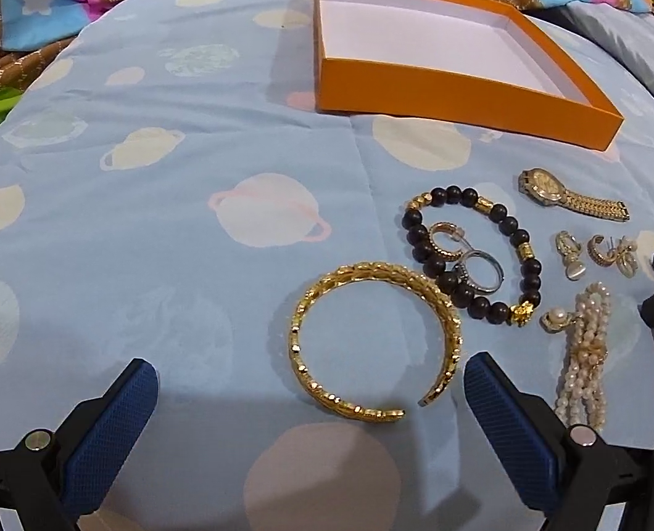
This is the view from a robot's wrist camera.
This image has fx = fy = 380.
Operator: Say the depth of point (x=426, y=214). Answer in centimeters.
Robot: 16.2
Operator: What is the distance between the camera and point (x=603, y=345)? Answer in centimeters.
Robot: 11.8
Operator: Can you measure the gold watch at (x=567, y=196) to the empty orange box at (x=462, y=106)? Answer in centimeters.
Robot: 7.7
